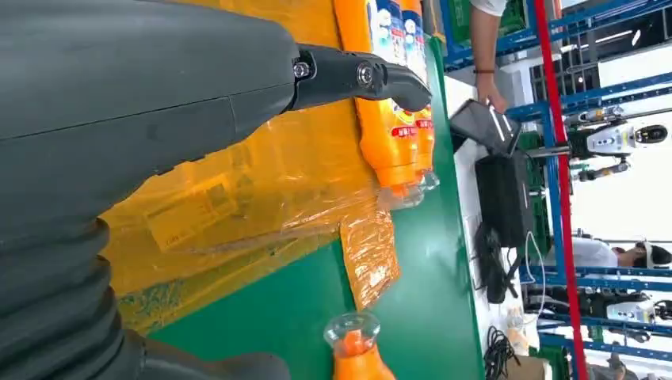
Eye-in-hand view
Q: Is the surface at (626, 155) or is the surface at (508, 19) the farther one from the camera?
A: The surface at (626, 155), by depth.
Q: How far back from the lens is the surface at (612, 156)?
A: Looks like 270.8 centimeters.
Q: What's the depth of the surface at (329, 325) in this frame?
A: Looks like 37.9 centimeters.
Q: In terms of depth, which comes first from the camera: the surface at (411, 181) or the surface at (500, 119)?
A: The surface at (411, 181), by the look of it.
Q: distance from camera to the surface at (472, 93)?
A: About 93.4 centimeters.
